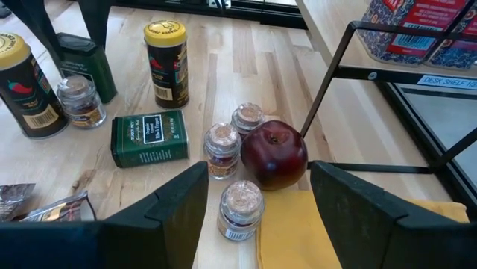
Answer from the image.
Prompt: Is the yellow-lidded jar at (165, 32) located right or left of the gripper in the camera view?
Response: left

Prompt: Tell me which way the green tin at (150, 140) should move sideways to be centred in the frame.
Response: right

Prompt: The red apple is where the yellow-lidded jar has to end up. Which way does it move, left or right?
Response: right

